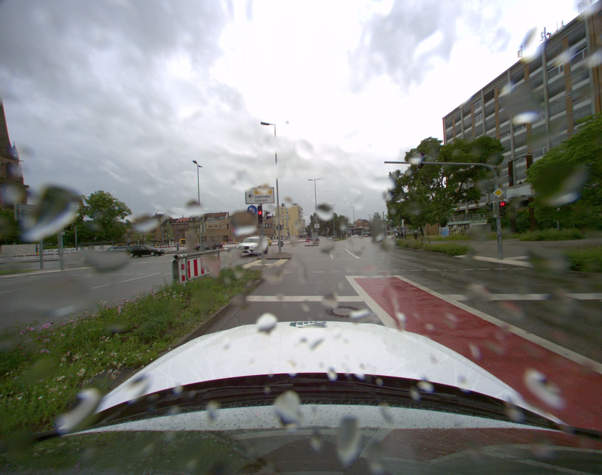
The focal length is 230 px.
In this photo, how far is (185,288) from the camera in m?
6.12

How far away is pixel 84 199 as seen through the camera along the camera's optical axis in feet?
252

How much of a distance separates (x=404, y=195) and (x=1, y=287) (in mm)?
52906

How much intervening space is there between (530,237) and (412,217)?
11.6 metres

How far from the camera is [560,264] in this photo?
8.67 metres

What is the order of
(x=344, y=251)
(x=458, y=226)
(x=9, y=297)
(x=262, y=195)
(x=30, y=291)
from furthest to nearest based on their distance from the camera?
(x=458, y=226) → (x=344, y=251) → (x=262, y=195) → (x=30, y=291) → (x=9, y=297)

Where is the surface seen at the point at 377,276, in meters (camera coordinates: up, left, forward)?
(-1.50, -2.75, 8.57)

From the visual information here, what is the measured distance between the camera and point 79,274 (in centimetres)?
1111

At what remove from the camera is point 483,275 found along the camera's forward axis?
8.05 metres

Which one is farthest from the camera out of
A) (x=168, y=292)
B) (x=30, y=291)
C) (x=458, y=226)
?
(x=458, y=226)

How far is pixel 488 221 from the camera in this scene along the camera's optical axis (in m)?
31.7

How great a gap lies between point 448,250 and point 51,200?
104 meters

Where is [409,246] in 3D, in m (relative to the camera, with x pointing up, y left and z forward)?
(-1.16, -11.44, 24.80)

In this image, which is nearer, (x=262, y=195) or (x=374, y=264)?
(x=374, y=264)

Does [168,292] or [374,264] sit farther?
[374,264]

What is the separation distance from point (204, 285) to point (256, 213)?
24.8ft

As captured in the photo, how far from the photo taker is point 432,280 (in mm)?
7529

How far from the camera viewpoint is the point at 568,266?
8433 mm

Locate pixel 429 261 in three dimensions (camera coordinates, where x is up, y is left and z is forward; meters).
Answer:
(-1.41, -6.89, 12.49)

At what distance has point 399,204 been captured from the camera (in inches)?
1890

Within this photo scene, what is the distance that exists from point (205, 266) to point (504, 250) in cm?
1912

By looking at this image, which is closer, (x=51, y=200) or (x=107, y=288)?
(x=107, y=288)

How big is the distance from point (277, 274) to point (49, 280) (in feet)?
32.4
